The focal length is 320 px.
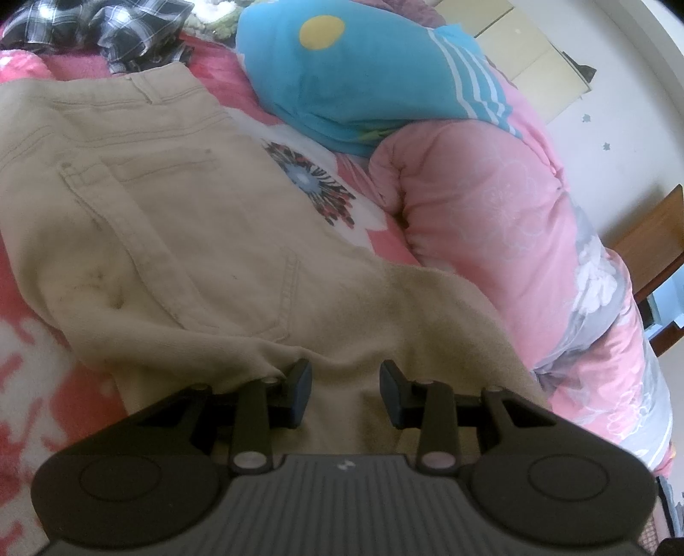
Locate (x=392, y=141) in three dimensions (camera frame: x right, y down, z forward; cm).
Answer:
(5.8, -18.4, 35.5)

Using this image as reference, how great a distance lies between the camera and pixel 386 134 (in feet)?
1.170

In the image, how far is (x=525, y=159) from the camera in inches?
12.40

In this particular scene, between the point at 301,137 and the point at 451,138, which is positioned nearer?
the point at 451,138

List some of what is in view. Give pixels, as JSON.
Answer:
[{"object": "pink patterned bedcover", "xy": [25, 372]}]

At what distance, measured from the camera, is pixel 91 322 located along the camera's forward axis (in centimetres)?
7.7

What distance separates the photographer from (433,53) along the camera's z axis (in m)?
0.286

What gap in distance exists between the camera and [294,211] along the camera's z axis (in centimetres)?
23.5

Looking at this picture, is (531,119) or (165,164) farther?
(531,119)

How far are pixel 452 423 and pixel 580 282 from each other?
0.425 meters

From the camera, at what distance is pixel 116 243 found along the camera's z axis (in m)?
0.097

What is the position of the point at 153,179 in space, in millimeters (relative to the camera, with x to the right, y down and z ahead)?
(-108, -64, 149)

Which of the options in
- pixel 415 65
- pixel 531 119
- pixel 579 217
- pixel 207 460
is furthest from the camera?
pixel 579 217

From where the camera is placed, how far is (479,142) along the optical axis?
0.989ft

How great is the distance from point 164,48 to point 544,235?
505mm

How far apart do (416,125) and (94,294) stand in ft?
1.162

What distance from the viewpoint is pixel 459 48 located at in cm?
30.7

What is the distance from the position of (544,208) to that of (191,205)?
0.391 metres
